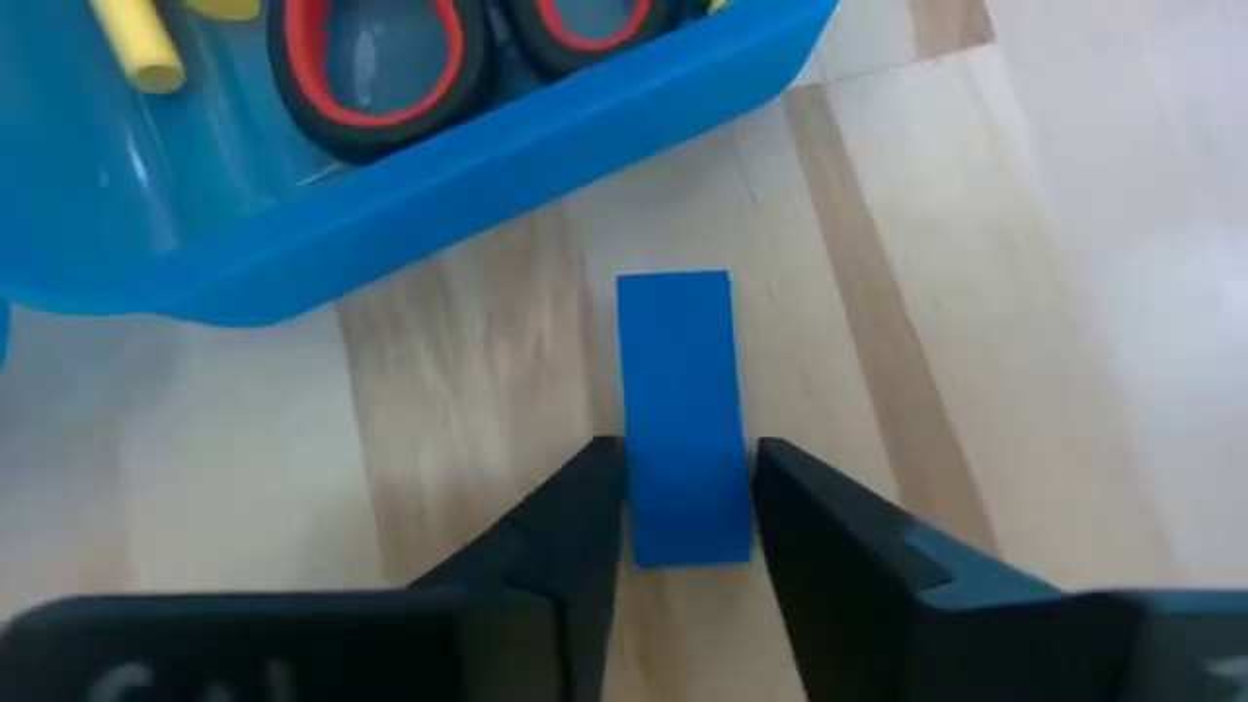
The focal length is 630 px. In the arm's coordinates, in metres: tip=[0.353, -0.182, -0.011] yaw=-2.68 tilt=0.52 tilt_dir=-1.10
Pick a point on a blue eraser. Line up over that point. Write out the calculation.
Blue eraser: at (681, 398)
Where the gripper would land: (689, 466)
Offset right in the image: about -0.001 m
Offset up in the image: about 0.011 m
Image right, in the arm's axes = (cos(yaw), sin(yaw)) = (cos(-2.68), sin(-2.68)) = (-0.895, -0.445)
Image up, in the arm's axes = (-sin(yaw), cos(yaw)) = (0.445, -0.895)
Move = offset right * image right + offset up * image up = -0.001 * (-0.895, -0.445) + 0.011 * (0.445, -0.895) = (0.006, -0.009) m
Target = tip + move = (0.353, -0.182) + (0.006, -0.009) = (0.359, -0.191) m
Length of the move = sqrt(0.006^2 + (-0.009)^2) = 0.011 m
Lined up before moving (within 0.02 m)? 0.011 < 0.02, so yes
